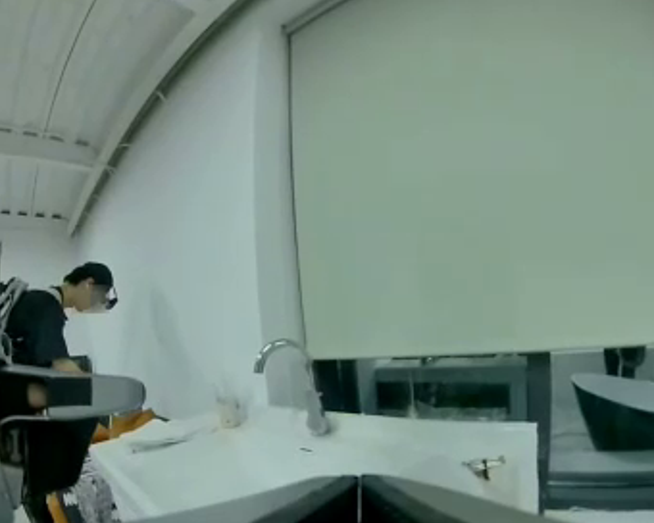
### Between the surface at <239, 350> and the surface at <495, 254>, what's closest to the camera?
the surface at <495, 254>

### Estimate the camera's range to the drawn blind at pixel <533, 143>. Use cm.
approx. 58.8 cm

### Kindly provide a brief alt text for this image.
Person near a white counter with faucet

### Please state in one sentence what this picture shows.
The picture shows a white room with a large pale blind, a white counter fitted with a curved metal faucet, and a person in dark clothing and a cap standing at the left.

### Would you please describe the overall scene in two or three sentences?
A white-walled room contains a white counter with a curved metal faucet, above which a large pale blind covers most of a window. At the left, a person wearing a dark top, a dark cap and something over the face looks downward beside a chair. Dark gripper parts are visible at the bottom edge, and a dark tub-like object with a pale interior can be seen at the right below the blind.

### From this vantage point, how far off is the surface at <343, 350> (cm)?
approx. 88.3 cm

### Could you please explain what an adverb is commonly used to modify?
An adverb commonly modifies a verb, an adjective or another adverb.

